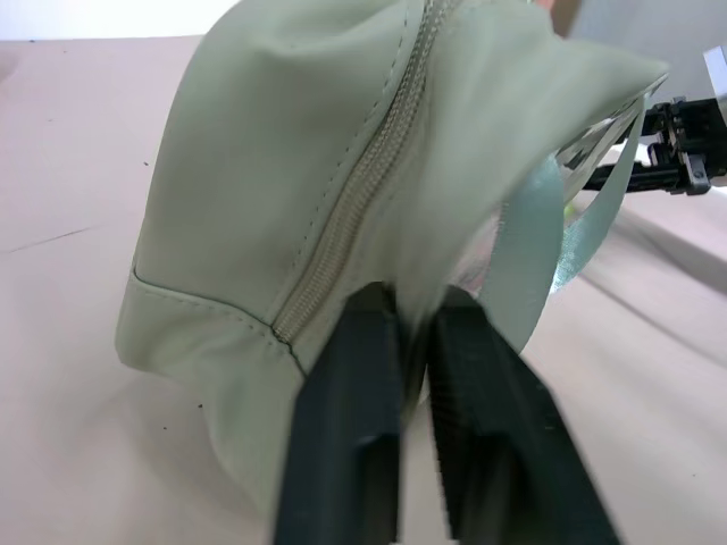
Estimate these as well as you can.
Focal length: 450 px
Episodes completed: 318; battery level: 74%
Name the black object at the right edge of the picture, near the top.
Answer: Part of another robot gripper or arm
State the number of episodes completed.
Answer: 318 episodes
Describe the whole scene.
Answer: A dark gripper is pinching a pale green, leather-like bag or pouch with a zipper and stitched seams. It is above a light, slightly marked surface. Black mechanical parts, probably from another gripper, are visible at the upper right.
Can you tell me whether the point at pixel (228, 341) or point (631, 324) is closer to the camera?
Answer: point at pixel (228, 341)
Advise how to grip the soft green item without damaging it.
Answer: Pinch a fold gently, avoiding the zipper
